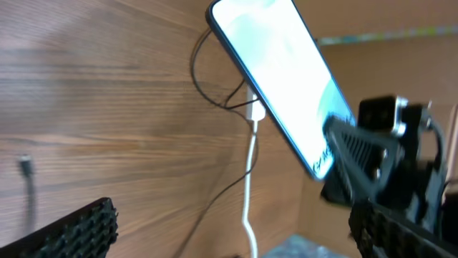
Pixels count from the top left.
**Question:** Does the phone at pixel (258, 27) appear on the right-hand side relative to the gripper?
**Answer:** yes

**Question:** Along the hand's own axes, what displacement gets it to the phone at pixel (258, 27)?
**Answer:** right 2.1 centimetres, up 6.5 centimetres, forward 10.6 centimetres

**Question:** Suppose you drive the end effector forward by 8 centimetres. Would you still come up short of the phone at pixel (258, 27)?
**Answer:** yes

